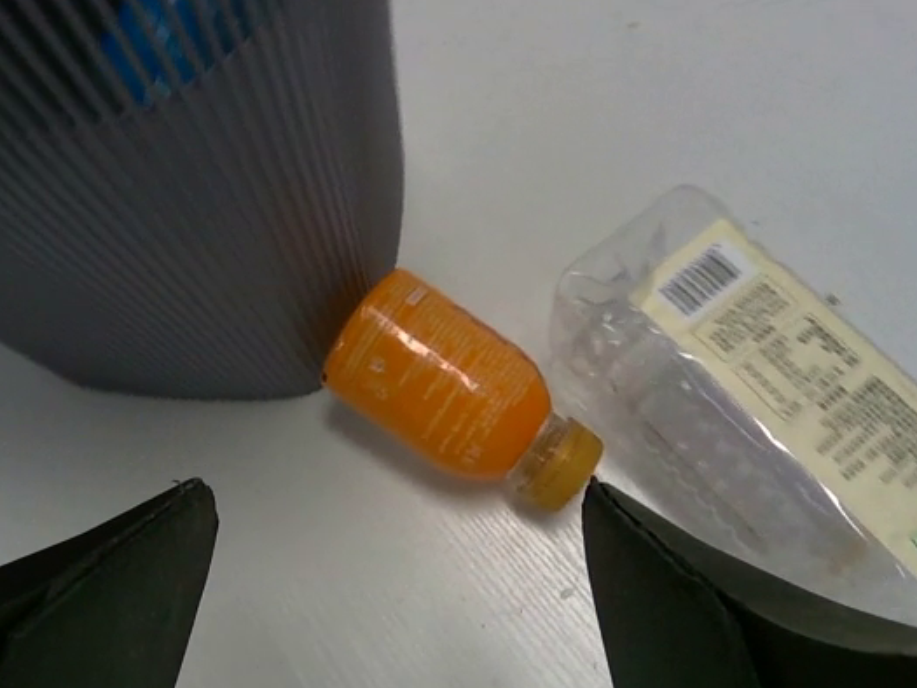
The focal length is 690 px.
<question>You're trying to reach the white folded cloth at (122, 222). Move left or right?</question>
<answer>White folded cloth not visible</answer>
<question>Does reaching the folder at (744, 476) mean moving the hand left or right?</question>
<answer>Not visible</answer>
